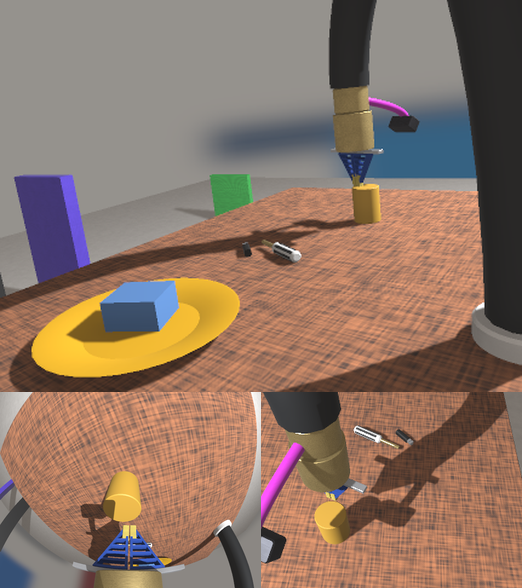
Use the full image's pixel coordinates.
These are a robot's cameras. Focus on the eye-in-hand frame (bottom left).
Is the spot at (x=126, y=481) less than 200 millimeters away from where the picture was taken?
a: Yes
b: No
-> a
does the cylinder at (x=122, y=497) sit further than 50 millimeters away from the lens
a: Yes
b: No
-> a
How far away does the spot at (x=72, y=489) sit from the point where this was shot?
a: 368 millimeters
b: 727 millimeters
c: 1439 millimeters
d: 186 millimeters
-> d
